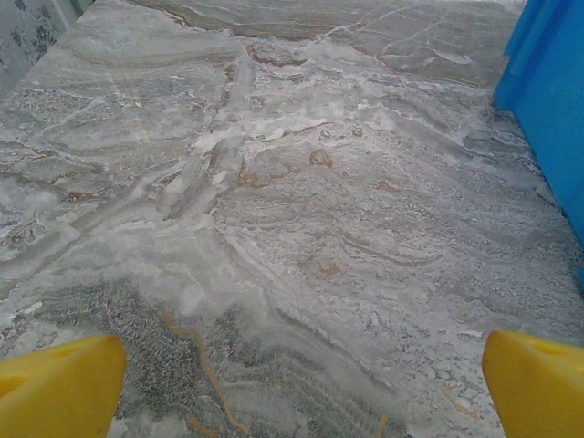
> What's the distance to the point at (172, 330) from the camera position?
roughly 15.6cm
> Let me know the depth of the point at (239, 223).
roughly 18.9cm
> From the camera, how far is the point at (567, 350)?
roughly 7.6cm
> Distance of the point at (167, 287) from the lens?
roughly 16.8cm
> Using depth, how far is the point at (172, 330) from the point at (567, 350)?
roughly 14.0cm
> The point at (115, 45) vs the point at (394, 316), which is nearer the lens?
the point at (394, 316)
> What's the camera depth reading for the point at (66, 62)?
roughly 28.8cm
> Distance between the point at (239, 223) and the point at (167, 287) please
roughly 4.8cm
